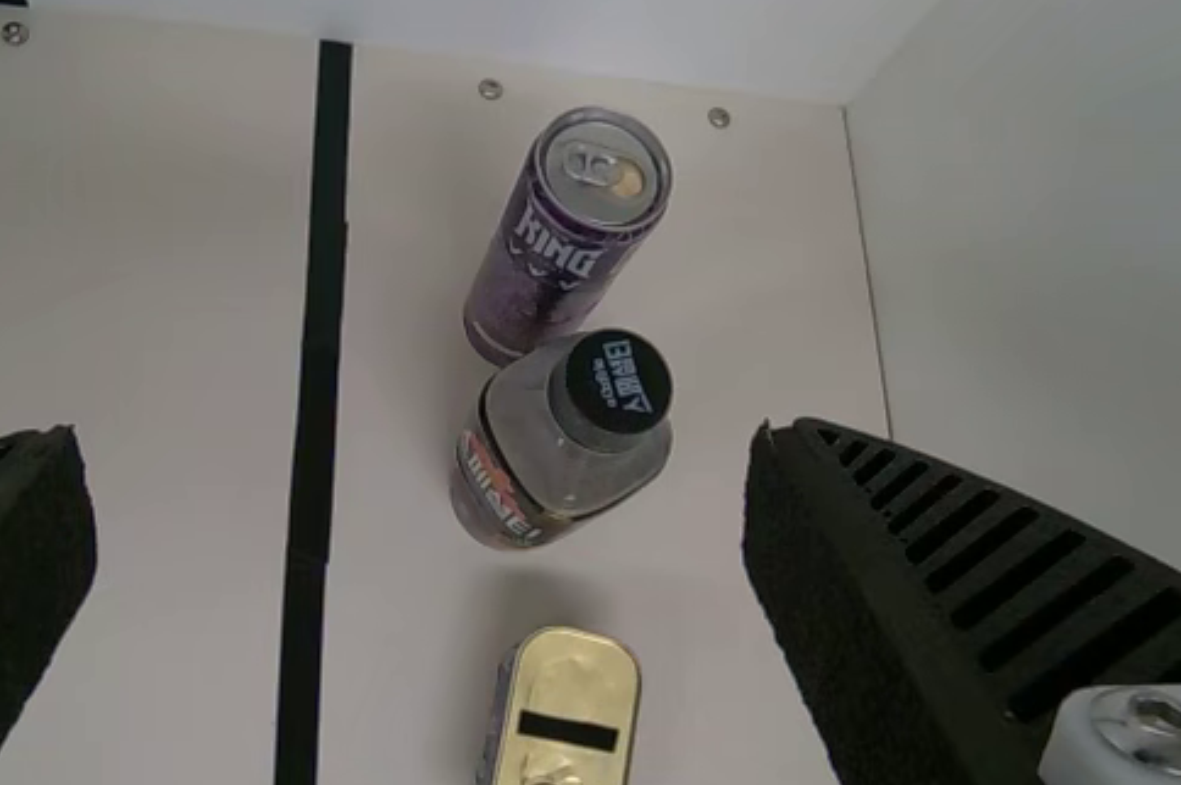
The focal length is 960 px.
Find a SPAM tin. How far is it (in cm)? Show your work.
Location: (559, 756)
Edges: (486, 747), (629, 767)
Apparent size = sqrt((629 - 486)^2 + (767 - 747)^2) = 144 px
Physical size: about 6.0 cm
Distance = focal length * physical size / apparent size = 960 * 6.0 / 144 = 40.0 cm
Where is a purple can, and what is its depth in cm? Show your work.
Location: (564, 240)
Edges: (508, 199), (613, 279)
Apparent size = sqrt((613 - 508)^2 + (279 - 199)^2) = 132 px
Physical size: about 5.4 cm
Distance = focal length * physical size / apparent size = 960 * 5.4 / 132 = 39.3 cm
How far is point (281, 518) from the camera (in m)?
0.449
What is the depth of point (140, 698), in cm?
41.1
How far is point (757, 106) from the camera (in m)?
0.587
